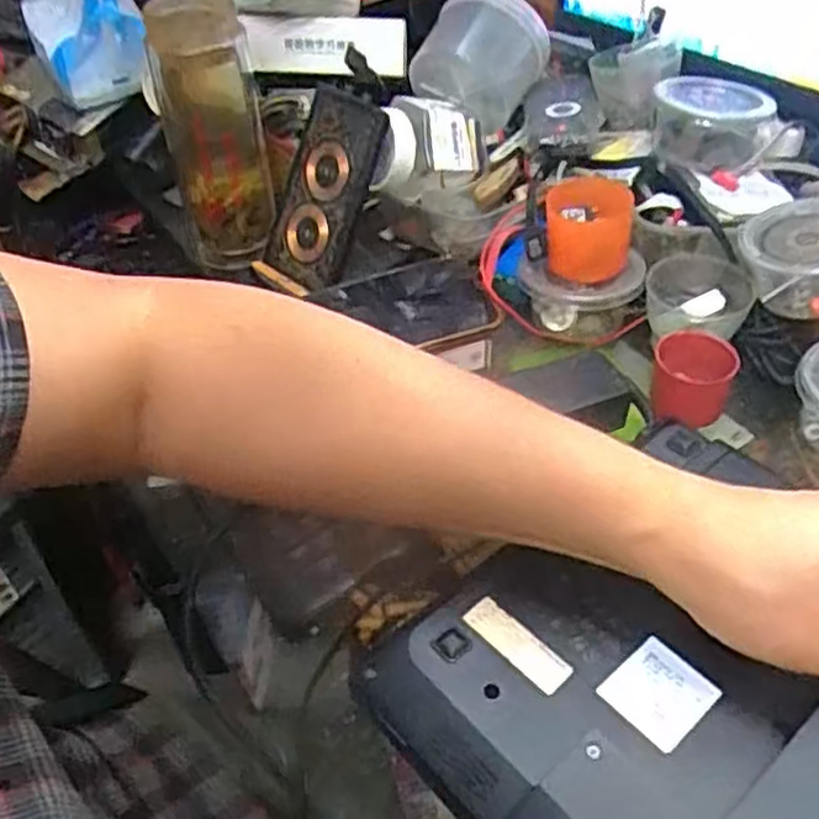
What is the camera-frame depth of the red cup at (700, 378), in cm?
48.5
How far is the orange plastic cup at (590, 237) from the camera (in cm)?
51.9
